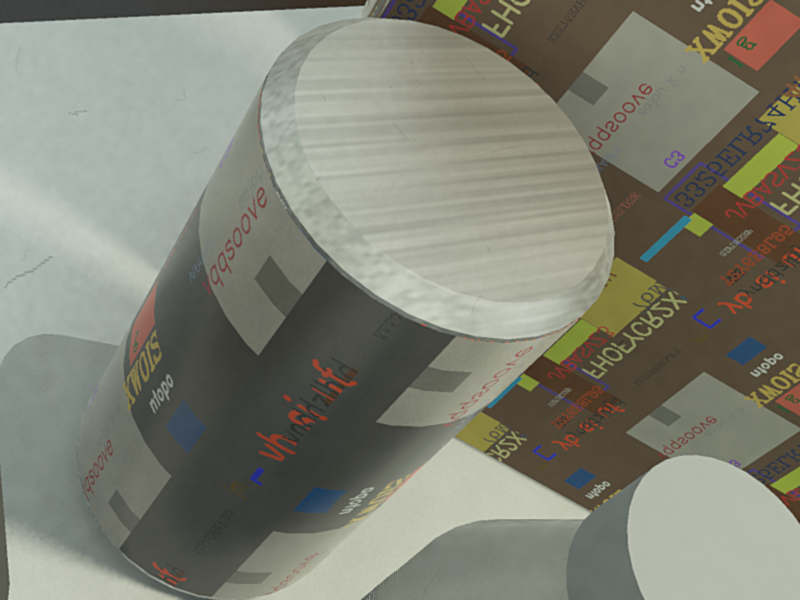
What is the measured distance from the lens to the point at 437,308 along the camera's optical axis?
0.586ft

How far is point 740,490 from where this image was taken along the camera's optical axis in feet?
0.494

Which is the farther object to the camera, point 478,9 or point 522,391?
point 522,391

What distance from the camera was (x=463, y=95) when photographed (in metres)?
0.205

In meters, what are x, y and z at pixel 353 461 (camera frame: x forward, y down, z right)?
(0.213, 0.029, -0.008)

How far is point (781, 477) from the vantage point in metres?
0.299

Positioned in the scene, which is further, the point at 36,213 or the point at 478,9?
the point at 36,213

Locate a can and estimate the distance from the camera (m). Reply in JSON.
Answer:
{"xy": [340, 303], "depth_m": 0.181}

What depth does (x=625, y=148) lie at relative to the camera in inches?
9.50

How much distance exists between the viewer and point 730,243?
0.251 metres

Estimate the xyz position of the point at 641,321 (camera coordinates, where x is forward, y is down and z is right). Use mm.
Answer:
(274, 5, 55)

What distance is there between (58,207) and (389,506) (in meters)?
0.113

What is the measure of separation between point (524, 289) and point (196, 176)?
16.8 centimetres

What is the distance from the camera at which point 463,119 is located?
0.202 m

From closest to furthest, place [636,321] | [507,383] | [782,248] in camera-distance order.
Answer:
[507,383] < [782,248] < [636,321]

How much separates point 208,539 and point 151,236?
0.333 ft

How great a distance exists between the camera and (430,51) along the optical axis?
208 millimetres

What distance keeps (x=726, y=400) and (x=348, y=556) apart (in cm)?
9.7
